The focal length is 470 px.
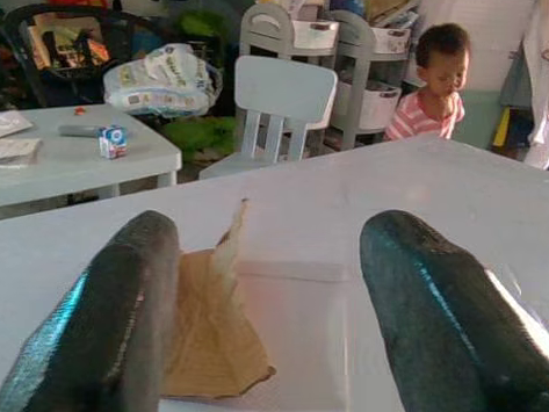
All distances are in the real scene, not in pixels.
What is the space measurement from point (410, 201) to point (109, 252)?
0.381 metres

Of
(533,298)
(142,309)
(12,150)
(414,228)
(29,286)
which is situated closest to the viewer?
(142,309)

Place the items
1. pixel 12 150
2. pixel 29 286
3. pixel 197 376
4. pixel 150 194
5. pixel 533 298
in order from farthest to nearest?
pixel 12 150 > pixel 150 194 > pixel 533 298 > pixel 29 286 > pixel 197 376

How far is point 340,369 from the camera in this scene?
8.71 inches

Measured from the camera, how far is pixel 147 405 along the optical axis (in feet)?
0.225

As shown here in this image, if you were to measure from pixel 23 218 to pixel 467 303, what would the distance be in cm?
30.3

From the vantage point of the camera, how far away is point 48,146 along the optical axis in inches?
45.40

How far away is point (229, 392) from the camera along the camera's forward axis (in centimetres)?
19.3

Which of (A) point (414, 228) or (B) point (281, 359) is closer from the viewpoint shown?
(A) point (414, 228)

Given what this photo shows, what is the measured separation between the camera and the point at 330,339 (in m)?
0.239

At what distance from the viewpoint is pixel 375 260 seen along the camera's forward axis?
9.9 centimetres

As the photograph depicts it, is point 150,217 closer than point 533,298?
Yes

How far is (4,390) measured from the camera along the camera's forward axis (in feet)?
0.197

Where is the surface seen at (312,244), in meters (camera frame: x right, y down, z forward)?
(0.025, 0.026, 0.327)

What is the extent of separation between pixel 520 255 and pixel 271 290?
203mm

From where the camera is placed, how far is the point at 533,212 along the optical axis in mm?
439

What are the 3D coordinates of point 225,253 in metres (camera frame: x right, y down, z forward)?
(-0.027, 0.026, 0.257)

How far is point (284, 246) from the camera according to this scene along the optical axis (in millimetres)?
318

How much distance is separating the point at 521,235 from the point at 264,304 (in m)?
0.247

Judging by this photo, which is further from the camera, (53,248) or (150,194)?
(150,194)

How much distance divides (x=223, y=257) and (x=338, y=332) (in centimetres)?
7.2

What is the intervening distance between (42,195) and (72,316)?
1055mm

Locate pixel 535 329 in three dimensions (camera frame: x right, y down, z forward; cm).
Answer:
(3.5, 1.7, 6.7)
